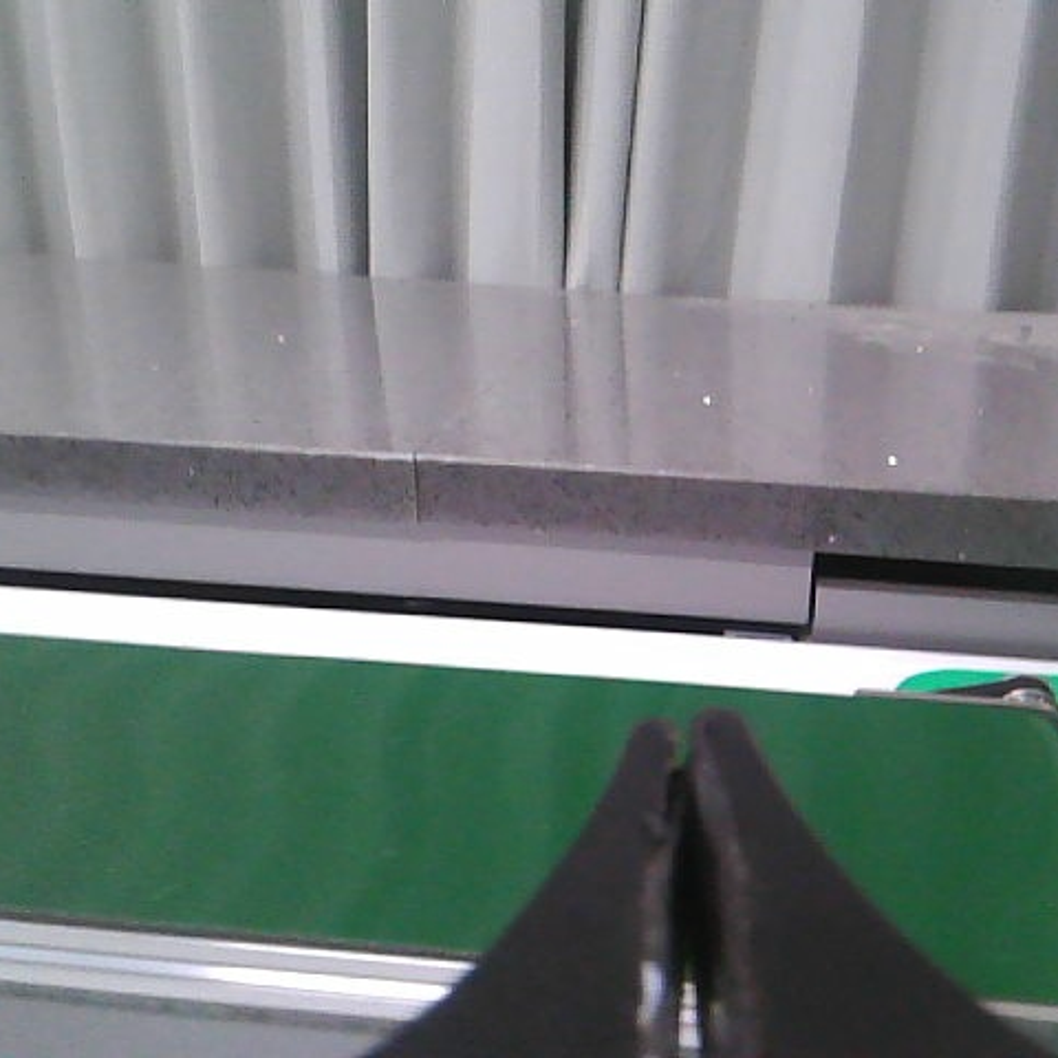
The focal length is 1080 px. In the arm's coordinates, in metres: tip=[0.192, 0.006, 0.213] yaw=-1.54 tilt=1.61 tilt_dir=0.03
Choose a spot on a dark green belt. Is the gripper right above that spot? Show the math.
Dark green belt: at (424, 781)
Where the gripper would land: below the picture
Error right in the picture: about -0.089 m
Error up in the picture: about 0.204 m
Picture right, in the arm's axes = (cos(yaw), sin(yaw)) = (cos(-1.54), sin(-1.54)) = (0.031, -1.000)
Picture up, in the arm's axes = (-sin(yaw), cos(yaw)) = (1.000, 0.031)
Move = error right * picture right + error up * picture up = -0.089 * (0.031, -1.000) + 0.204 * (1.000, 0.031) = (0.201, 0.095) m
New position = tip + move = (0.192, 0.006) + (0.201, 0.095) = (0.393, 0.101) m
Length of the move = sqrt(0.201^2 + 0.095^2) = 0.222 m
Lined up (within 0.02 m)? 0.222 >= 0.02, so no
